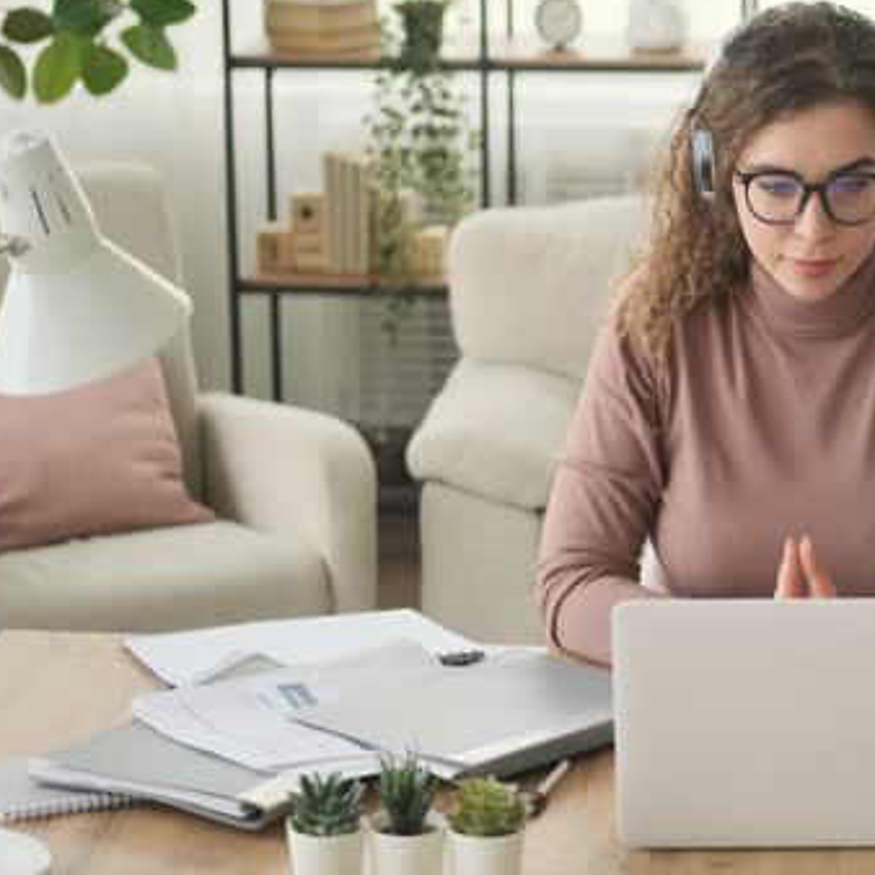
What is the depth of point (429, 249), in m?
4.750
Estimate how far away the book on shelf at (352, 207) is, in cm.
470.3
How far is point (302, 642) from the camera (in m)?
2.125
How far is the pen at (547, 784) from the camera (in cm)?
181.6
